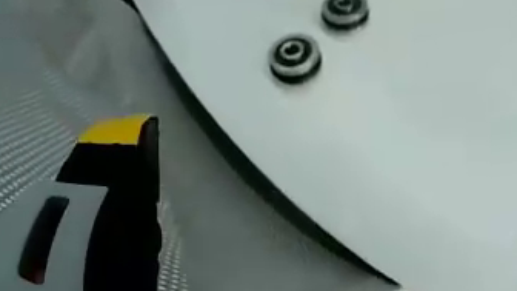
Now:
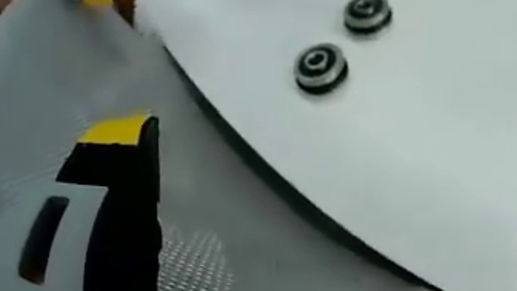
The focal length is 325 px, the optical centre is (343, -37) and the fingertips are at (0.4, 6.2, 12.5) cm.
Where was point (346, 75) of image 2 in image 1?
[319, 69]
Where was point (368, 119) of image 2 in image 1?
[337, 115]
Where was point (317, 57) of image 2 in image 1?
[293, 48]
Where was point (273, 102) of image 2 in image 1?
[246, 86]
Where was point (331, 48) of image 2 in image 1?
[307, 40]
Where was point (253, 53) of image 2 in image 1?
[228, 33]
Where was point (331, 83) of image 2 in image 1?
[304, 75]
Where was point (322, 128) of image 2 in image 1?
[295, 121]
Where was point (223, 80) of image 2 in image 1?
[197, 57]
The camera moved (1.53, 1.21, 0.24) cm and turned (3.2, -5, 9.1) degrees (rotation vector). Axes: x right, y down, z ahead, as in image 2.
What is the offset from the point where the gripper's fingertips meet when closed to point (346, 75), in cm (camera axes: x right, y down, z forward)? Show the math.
In image 1: (319, 69)
Lens distortion: small
Corrected for the turn = (319, 69) rotated by (-3.2, 5, -9.1) degrees = (366, 90)
Parallax in x = 366 − 346 = 20 px
Pixels from centre = 366 − 343 = 23 px
Depth = (focal length × move right − pixels from centre × move ahead) ÷ parallax = (325 × 1.53 − 23 × 0.24) ÷ 20 = (497.25 − 5.52) ÷ 20 = 491.73 ÷ 20 = 24.6 cm
Right of the camera ≈ 0.2 cm
Down from the camera ≈ 8.9 cm
Offset = (right, down, depth) − fingertips = (0.2, 8.9, 24.6) − (0.4, 6.2, 12.5) = (-0.2, 2.7, 12.1) cm
Would closing now pinch that exact spot? no
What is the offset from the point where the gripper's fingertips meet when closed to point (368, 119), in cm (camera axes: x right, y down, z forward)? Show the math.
In image 1: (337, 115)
Lens distortion: large, but it has little effect on this depth
Corrected for the turn = (337, 115) rotated by (-3.2, 5, -9.1) degrees = (392, 135)
Parallax in x = 392 − 368 = 24 px
Pixels from centre = 392 − 343 = 49 px
Depth = (focal length × move right − pixels from centre × move ahead) ÷ parallax = (325 × 1.53 − 49 × 0.24) ÷ 24 = (497.25 − 11.76) ÷ 24 = 485.49 ÷ 24 = 20.2 cm
Right of the camera ≈ 1.7 cm
Down from the camera ≈ 10.6 cm
Offset = (right, down, depth) − fingertips = (1.7, 10.6, 20.2) − (0.4, 6.2, 12.5) = (1.3, 4.4, 7.7) cm
Would closing now pinch that exact spot? no
